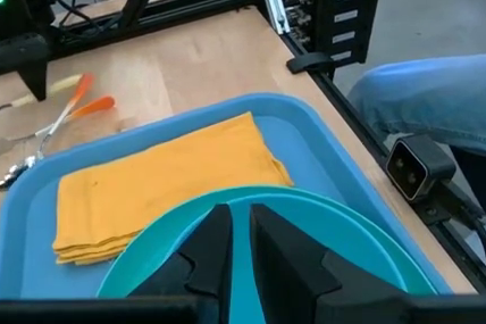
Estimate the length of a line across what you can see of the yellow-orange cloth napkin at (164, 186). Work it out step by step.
True span ≈ 22.9 cm
Edge pixels: (57, 228), (266, 148)
Span in the image = √((266 - 57)² + (228 - 148)²) = 224 px
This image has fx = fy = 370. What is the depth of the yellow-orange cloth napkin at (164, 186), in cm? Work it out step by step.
Depth = focal length × true span / span in the image = 370 × 22.9 / 224 = 37.8 cm
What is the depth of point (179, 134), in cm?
43.4
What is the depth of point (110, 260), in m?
0.339
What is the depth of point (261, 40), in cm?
55.2
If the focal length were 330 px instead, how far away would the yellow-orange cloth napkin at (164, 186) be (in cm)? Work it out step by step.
Depth = focal length × true span / span in the image = 330 × 22.9 / 224 = 33.7 cm
